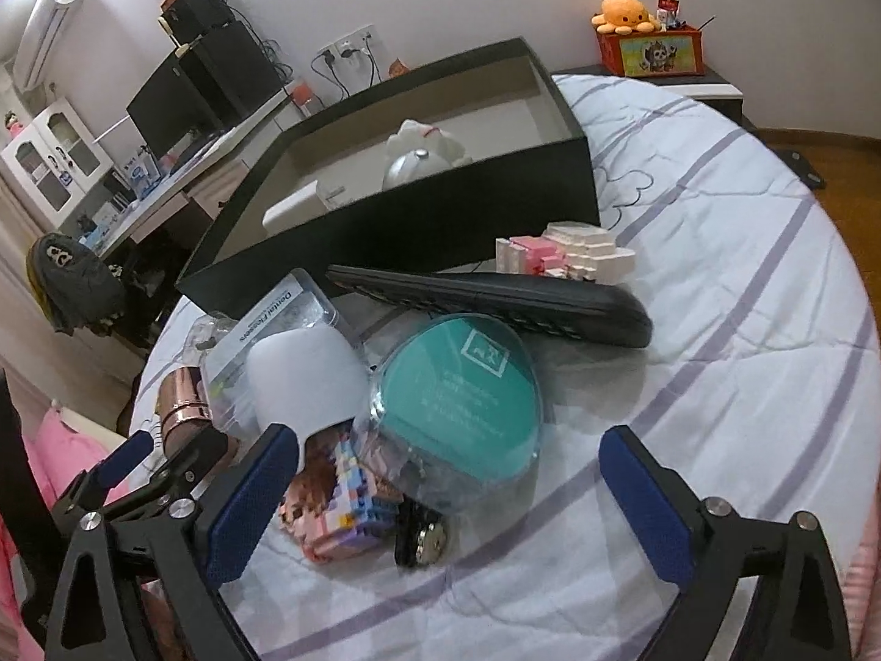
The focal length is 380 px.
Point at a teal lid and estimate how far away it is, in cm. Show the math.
Pixel: (458, 392)
Endpoints: (392, 354), (540, 425)
Span in pixels = sqrt((540 - 392)^2 + (425 - 354)^2) = 164 px
Real span ≈ 5.2 cm
Distance = focal length * real span / span in pixels = 380 * 5.2 / 164 = 12.0 cm
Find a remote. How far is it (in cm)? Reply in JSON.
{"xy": [543, 304], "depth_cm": 12.2}
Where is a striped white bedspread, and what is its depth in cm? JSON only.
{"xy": [753, 392], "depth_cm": 10.1}
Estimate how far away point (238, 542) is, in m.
0.067
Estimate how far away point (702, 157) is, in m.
0.174
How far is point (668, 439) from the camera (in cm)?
10.8
